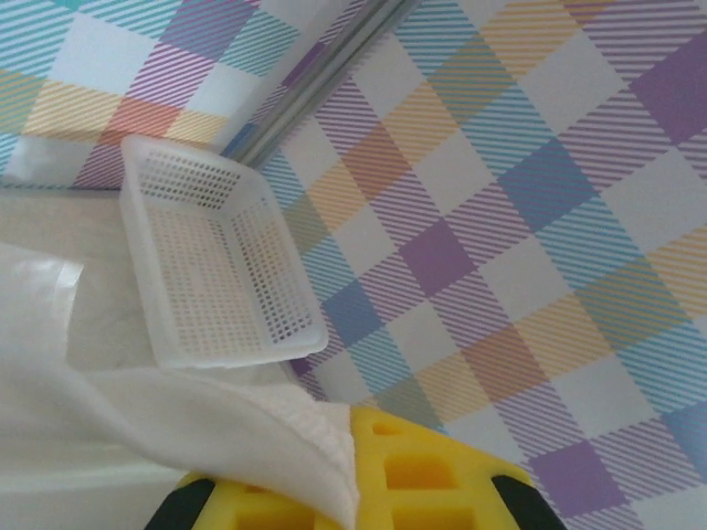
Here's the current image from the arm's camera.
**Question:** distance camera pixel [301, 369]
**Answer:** 78cm

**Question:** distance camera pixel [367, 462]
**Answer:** 7cm

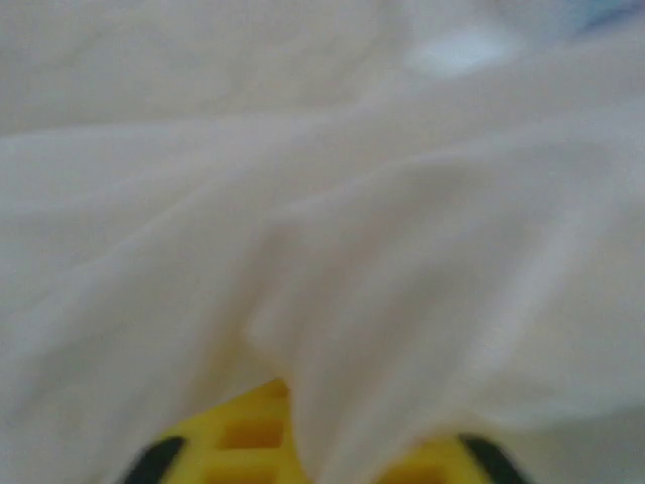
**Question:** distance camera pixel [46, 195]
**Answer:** 22cm

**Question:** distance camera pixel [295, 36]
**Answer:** 35cm

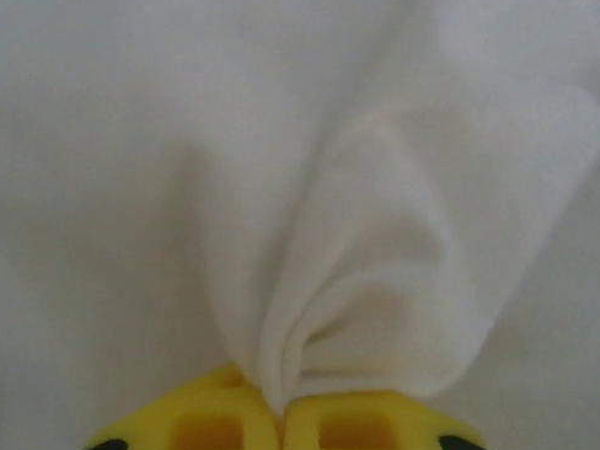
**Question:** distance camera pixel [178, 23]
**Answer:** 14cm

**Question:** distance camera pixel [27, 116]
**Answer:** 12cm

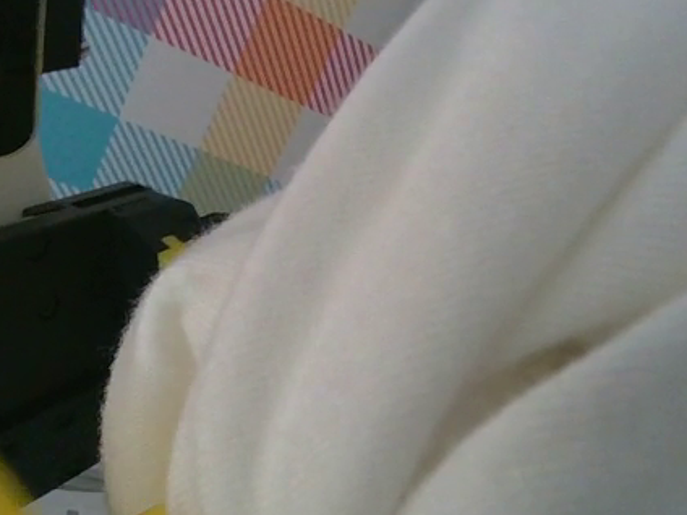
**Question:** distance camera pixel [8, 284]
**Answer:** 13cm

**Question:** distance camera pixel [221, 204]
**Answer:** 70cm

